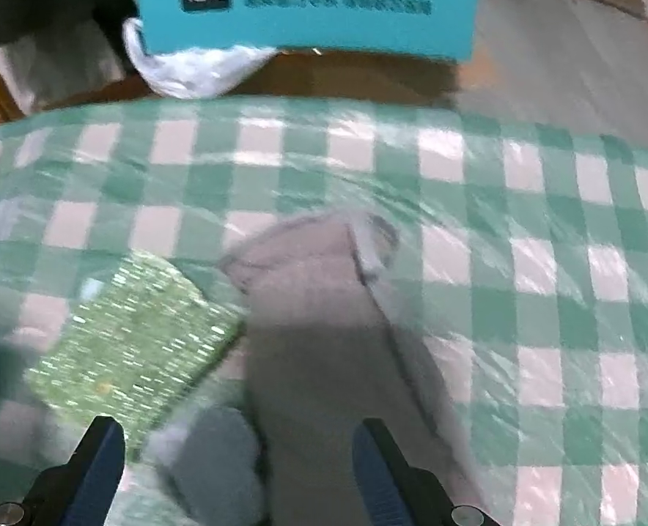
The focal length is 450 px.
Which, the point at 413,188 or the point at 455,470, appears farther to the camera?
the point at 413,188

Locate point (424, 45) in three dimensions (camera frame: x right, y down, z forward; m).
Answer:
(0.112, -0.226, 0.426)

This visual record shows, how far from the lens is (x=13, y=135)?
0.301 meters

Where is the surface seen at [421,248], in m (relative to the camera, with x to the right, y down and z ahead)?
(0.059, -0.009, 0.269)

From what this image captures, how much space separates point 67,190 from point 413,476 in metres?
0.285

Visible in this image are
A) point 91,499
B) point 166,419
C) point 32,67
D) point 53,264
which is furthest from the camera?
point 32,67

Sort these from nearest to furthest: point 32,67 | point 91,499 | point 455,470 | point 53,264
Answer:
point 91,499, point 455,470, point 53,264, point 32,67

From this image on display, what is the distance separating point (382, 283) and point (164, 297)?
115mm

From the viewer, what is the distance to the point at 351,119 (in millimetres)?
295

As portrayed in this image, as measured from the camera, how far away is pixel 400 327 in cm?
20.7

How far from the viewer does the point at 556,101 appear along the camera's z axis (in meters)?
0.895

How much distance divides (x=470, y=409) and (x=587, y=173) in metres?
0.190

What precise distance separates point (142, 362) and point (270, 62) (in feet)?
1.171

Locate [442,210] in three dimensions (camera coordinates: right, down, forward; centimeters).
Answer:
(7.5, -3.4, 27.7)

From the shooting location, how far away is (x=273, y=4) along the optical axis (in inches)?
15.61

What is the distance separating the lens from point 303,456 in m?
0.183

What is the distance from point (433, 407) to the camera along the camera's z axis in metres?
0.202

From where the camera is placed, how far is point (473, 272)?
26.4cm

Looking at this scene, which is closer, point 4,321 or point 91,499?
point 91,499

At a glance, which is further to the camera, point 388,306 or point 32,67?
point 32,67

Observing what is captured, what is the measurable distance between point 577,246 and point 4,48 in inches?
31.00

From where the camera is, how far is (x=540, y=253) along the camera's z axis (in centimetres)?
26.8

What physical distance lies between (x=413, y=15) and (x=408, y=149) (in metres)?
0.214
